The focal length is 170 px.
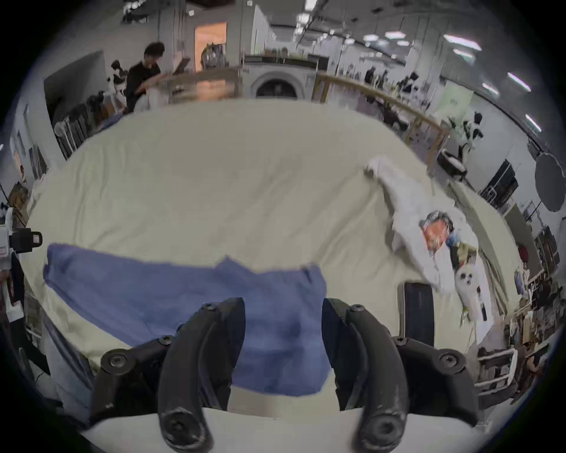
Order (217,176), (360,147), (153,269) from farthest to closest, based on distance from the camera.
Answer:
(360,147)
(217,176)
(153,269)

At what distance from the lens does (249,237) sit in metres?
0.256

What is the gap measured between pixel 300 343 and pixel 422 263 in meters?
0.252

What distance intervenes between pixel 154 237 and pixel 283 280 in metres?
0.232

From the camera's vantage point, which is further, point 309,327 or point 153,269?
point 153,269

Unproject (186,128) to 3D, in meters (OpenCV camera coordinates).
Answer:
(-0.335, -0.342, 0.457)

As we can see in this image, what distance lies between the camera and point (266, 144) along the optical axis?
16.16 inches

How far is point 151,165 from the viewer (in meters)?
0.337

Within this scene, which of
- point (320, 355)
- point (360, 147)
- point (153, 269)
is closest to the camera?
point (320, 355)

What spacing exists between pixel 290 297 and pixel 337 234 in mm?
135

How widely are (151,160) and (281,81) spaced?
1.251 metres

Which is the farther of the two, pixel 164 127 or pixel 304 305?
pixel 164 127

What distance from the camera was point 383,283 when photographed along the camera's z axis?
0.743 feet

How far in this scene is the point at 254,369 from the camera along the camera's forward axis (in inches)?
5.59

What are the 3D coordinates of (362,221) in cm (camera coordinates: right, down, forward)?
(14.8, -0.9, 29.0)

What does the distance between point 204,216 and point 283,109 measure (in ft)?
1.971

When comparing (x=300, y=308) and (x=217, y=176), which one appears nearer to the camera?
(x=300, y=308)

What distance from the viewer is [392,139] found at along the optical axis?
2.026ft

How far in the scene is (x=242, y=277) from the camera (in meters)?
0.207

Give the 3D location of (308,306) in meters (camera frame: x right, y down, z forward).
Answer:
(0.031, 0.099, 0.192)

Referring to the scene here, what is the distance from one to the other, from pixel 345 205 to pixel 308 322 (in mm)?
224

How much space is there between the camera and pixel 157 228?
24.7 centimetres

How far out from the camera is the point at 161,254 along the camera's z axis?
0.724 feet
